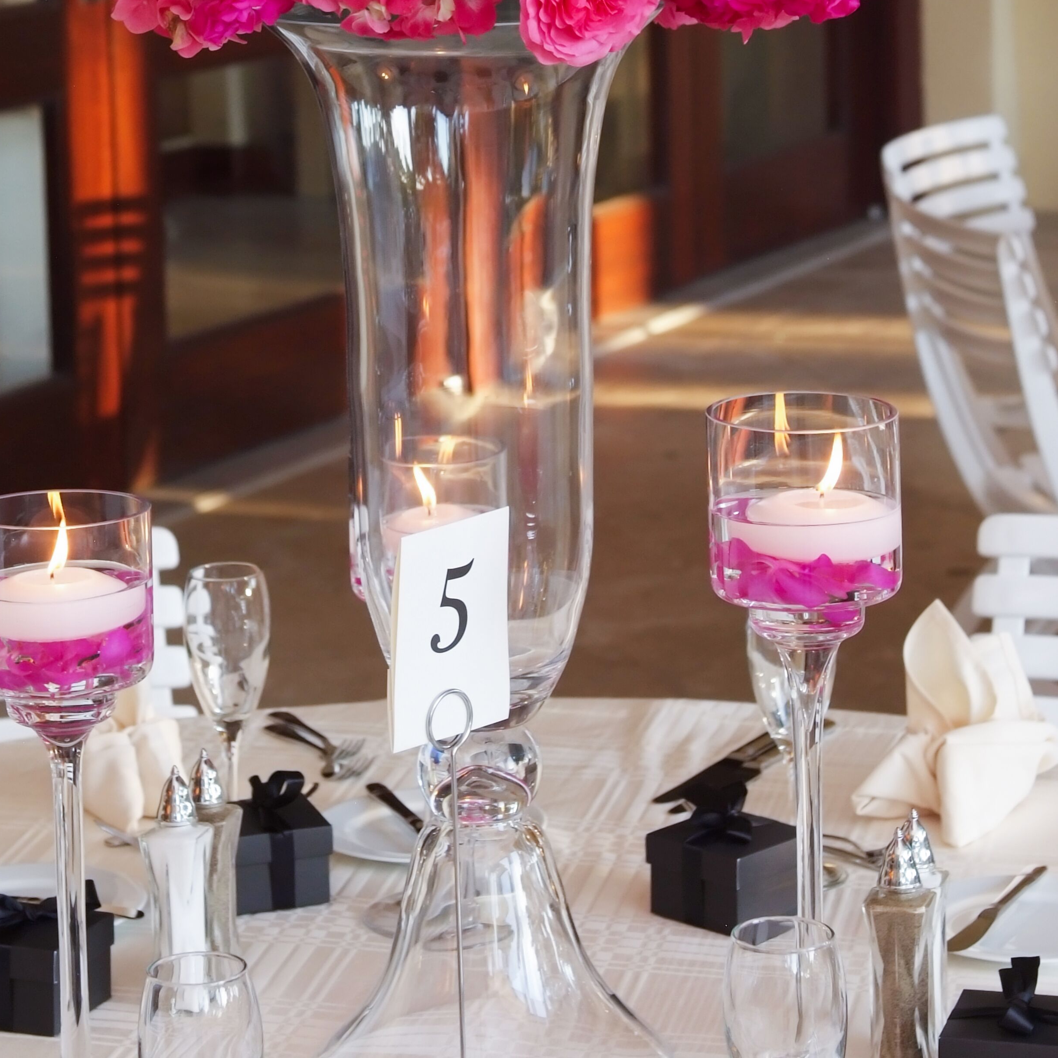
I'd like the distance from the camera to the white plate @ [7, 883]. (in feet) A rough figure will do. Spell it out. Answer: seven feet
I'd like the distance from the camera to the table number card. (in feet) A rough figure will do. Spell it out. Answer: six feet
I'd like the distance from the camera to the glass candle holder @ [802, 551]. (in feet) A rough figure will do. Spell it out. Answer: six feet
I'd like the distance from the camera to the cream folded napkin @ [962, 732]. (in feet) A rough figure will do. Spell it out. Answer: seven feet
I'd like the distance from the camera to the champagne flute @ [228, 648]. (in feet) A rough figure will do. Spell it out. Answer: seven feet
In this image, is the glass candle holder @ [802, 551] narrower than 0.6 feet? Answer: yes
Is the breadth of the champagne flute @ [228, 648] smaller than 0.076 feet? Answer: no
